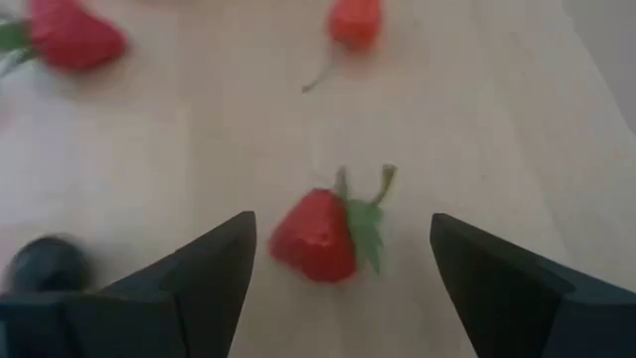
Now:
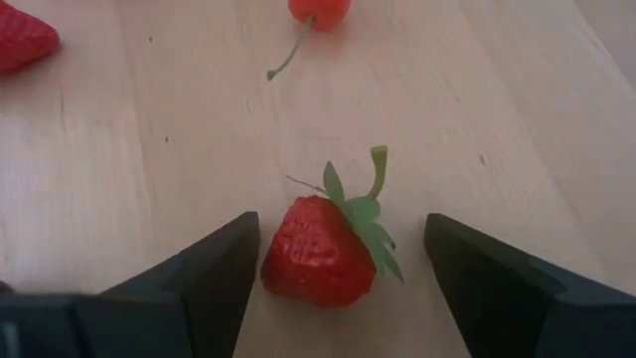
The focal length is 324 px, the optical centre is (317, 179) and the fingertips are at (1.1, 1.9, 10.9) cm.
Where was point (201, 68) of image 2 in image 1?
[246, 76]
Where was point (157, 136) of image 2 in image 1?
[204, 134]
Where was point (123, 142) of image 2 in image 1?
[175, 137]
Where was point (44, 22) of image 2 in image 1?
[117, 29]
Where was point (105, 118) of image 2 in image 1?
[162, 116]
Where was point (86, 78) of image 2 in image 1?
[147, 78]
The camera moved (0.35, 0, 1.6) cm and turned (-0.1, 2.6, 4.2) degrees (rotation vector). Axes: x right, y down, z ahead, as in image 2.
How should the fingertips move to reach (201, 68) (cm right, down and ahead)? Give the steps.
Same point in image 1: (246, 76)
Lens distortion: small
With the camera's turn undone = (246, 76) rotated by (0.1, -2.6, -4.2) degrees = (223, 80)
Disparity in x = 223 - 201 = 22 px
Pixels from centre = 223 - 317 = -94 px
Depth = (focal length * move right - pixels from centre * move ahead) / disparity = (324 * 0.35 - (-94) * 1.6) / 22 = (113.4 - (-150.4)) / 22 = 263.8 / 22 = 12.0 cm
Right of the camera = (x - centre x) * depth / focal length = (201 - 317) * 12.0 / 324 = -4.3 cm
Down from the camera = (y - centre y) * depth / focal length = (68 - 179) * 12.0 / 324 = -4.1 cm
Offset = (right, down, depth) - fingertips = (-4.3, -4.1, 12.0) - (1.1, 1.9, 10.9) = (-5.4, -6.0, 1.1) cm
Between the fingers? no
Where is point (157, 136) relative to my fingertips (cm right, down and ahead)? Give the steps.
Same point in image 1: (204, 134)
Lens distortion: small
With the camera's turn undone = (204, 134) rotated by (0.1, -2.6, -4.2) degrees = (184, 142)
Disparity in x = 184 - 157 = 27 px
Pixels from centre = 184 - 317 = -133 px
Depth = (focal length * move right - pixels from centre * move ahead) / disparity = (324 * 0.35 - (-133) * 1.6) / 27 = (113.4 - (-212.8)) / 27 = 326.2 / 27 = 12.1 cm
Right of the camera = (x - centre x) * depth / focal length = (157 - 317) * 12.1 / 324 = -6.0 cm
Down from the camera = (y - centre y) * depth / focal length = (136 - 179) * 12.1 / 324 = -1.6 cm
Offset = (right, down, depth) - fingertips = (-6.0, -1.6, 12.1) - (1.1, 1.9, 10.9) = (-7.1, -3.5, 1.2) cm
Between the fingers? no
